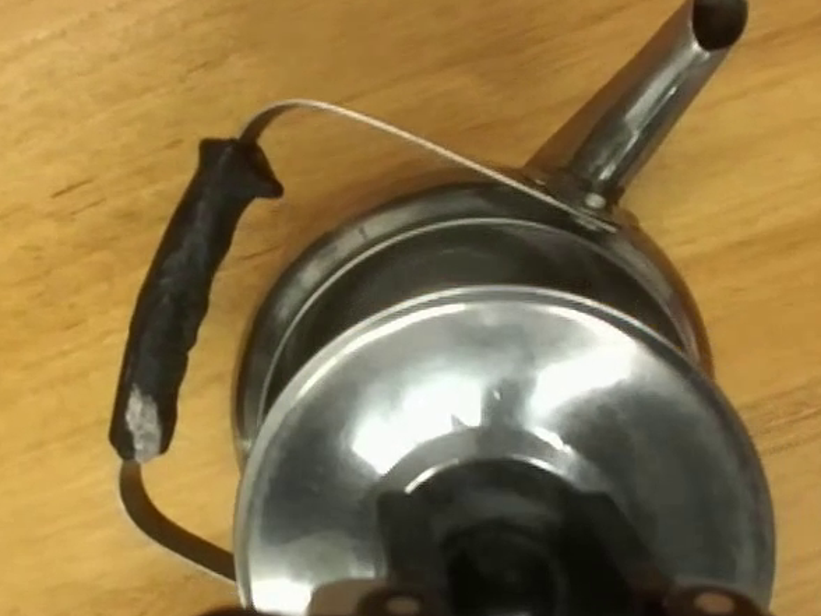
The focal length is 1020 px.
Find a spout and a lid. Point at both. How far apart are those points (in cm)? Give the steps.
Spout: at (587, 162), depth ≈ 22.2 cm
Lid: at (487, 372), depth ≈ 17.4 cm
Offset across the image ≈ 5.7 cm
Depth offset = 22.2 - 17.4 = 4.8 cm
Straight-line distance = √(offset across the image² + depth offset²) = √(5.7² + 4.8²) = 7.5 cm
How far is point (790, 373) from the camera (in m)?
0.290
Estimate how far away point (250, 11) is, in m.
0.264
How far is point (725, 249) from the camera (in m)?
0.280
